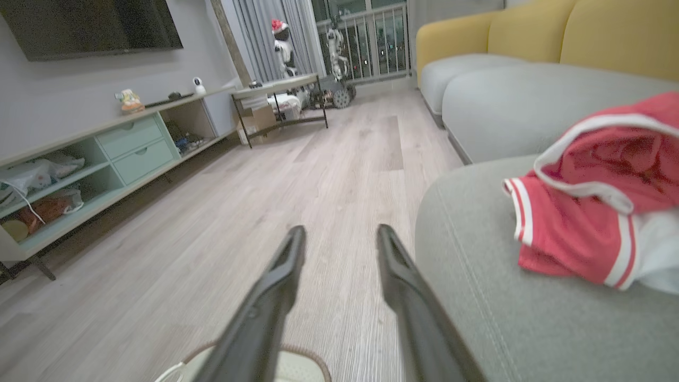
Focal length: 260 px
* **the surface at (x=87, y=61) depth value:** 159 cm.
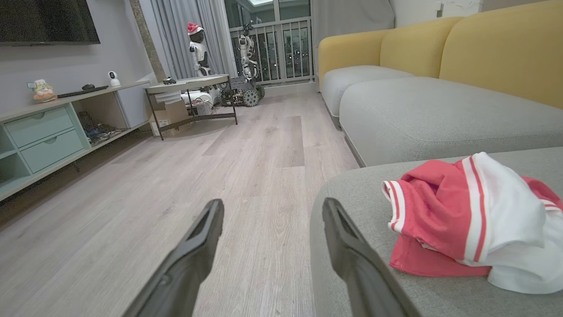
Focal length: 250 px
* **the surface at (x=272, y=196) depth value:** 117 cm.
